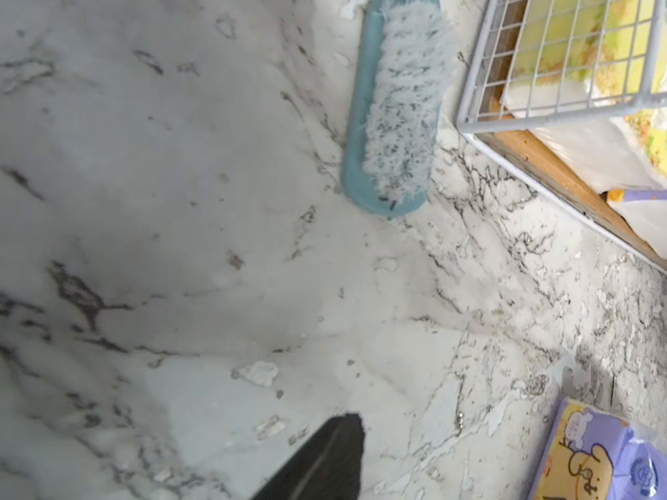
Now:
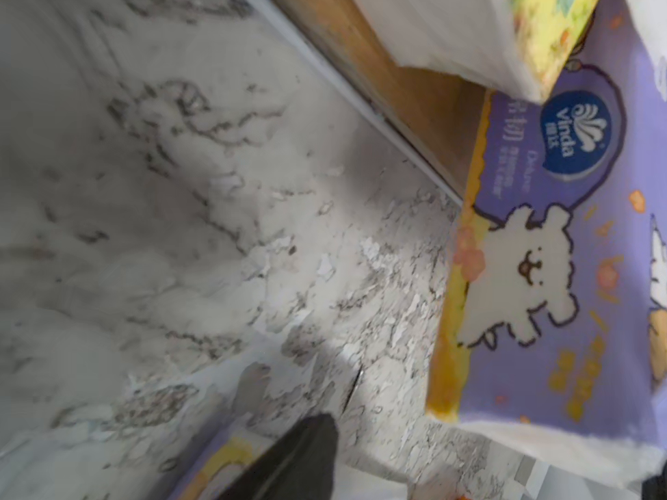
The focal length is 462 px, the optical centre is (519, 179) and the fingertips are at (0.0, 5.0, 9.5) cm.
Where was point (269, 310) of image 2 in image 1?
[566, 335]
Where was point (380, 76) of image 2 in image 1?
[591, 202]
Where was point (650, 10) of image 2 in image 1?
out of view
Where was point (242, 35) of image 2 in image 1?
[535, 205]
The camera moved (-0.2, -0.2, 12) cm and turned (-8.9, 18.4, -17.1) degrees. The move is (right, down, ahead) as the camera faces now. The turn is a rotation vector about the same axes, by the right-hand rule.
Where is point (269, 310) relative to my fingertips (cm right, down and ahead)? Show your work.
In image 1: (566, 335)
Lens distortion: small
Corrected for the turn = (566, 335) rotated by (8.9, -18.4, 17.1) degrees = (381, 247)
Disparity in x = 381 - 269 = 112 px
Pixels from centre = 381 - 519 = -138 px
Depth = (focal length * move right - pixels from centre * move ahead) / disparity = (462 * (-0.2) - (-138) * 12) / 112 = (-92.4 - (-1656)) / 112 = 1563.6 / 112 = 14.0 cm
Right of the camera ~ -7.6 cm
Down from the camera ~ 3.7 cm
Offset = (right, down, depth) - fingertips = (-7.6, 3.7, 14.0) - (0.0, 5.0, 9.5) = (-7.6, -1.3, 4.5) cm
Is that point where the fingertips would close? no
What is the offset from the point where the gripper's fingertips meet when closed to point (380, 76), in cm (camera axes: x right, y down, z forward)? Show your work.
In image 1: (591, 202)
Lens distortion: small
Corrected for the turn = (591, 202) rotated by (8.9, -18.4, 17.1) degrees = (444, 128)
Disparity in x = 444 - 380 = 64 px
Pixels from centre = 444 - 519 = -75 px
Depth = (focal length * move right - pixels from centre * move ahead) / disparity = (462 * (-0.2) - (-75) * 12) / 64 = (-92.4 - (-900)) / 64 = 807.6 / 64 = 12.6 cm
Right of the camera ~ -3.8 cm
Down from the camera ~ -2.6 cm
Offset = (right, down, depth) - fingertips = (-3.8, -2.6, 12.6) - (0.0, 5.0, 9.5) = (-3.8, -7.6, 3.1) cm
Is that point where the fingertips would close? no
